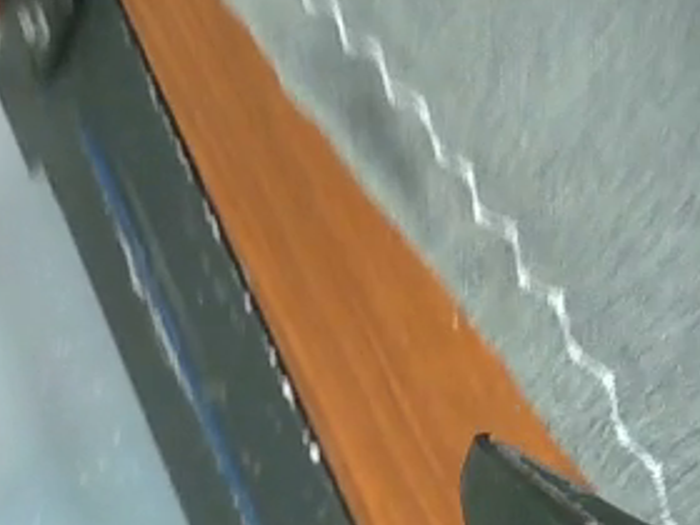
<question>Using depth, how far is the surface at (678, 186) from the surface at (371, 403)? Measure in inches. Just the number.</question>
<answer>5.4</answer>
<question>What's the distance to the surface at (371, 403) from the camera position? Measure in inches. Just the number.</question>
<answer>12.8</answer>
<question>I need the actual distance from the surface at (386, 61) to the surface at (343, 141), not the on-screen one. Measure in inches. Just the number.</question>
<answer>1.1</answer>
<question>Depth to the surface at (343, 141), please. Measure in inches. Just the number.</question>
<answer>11.6</answer>
<question>Distance of the surface at (311, 391) from the lens? Measure in inches. Just the number.</question>
<answer>13.7</answer>
<question>Give the depth of the surface at (26, 341) relative to the camera. Measure in inches. Just the number.</question>
<answer>21.4</answer>
